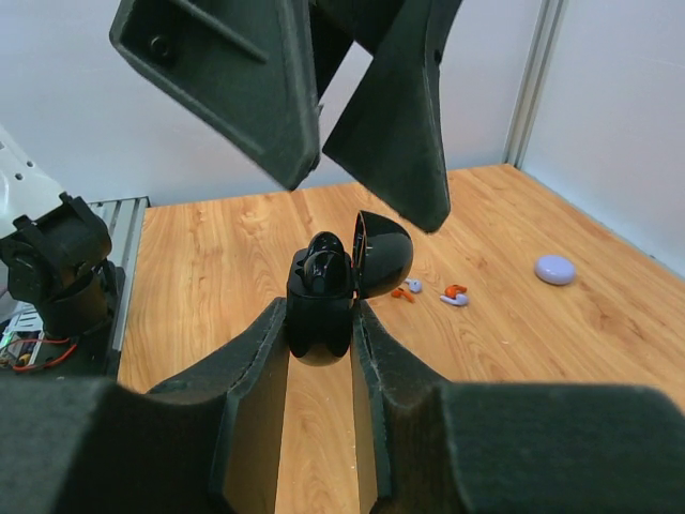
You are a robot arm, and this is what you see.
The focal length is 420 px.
Camera-to-spot at pixel 623,364 range in cm? No need to be exact. Format: JSON
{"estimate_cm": 44}
Please determine how far apart the spot at pixel 432,359 and the spot at pixel 30,76 are. Answer in cm. No need to be exact. Format: JSON
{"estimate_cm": 66}
What distance is there between the spot at pixel 424,152 and the spot at pixel 206,61 in cm? No need to be exact. Format: JSON
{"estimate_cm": 9}
Distance from camera to the spot at pixel 424,152: does it exceed 10 centimeters? Format: JSON
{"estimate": true}
Which is closer: the spot at pixel 30,76, the spot at pixel 172,483? Format: JSON
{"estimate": "spot at pixel 172,483"}
The spot at pixel 58,160 vs the spot at pixel 206,61: is the first one nearer the camera? Format: JSON
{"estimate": false}
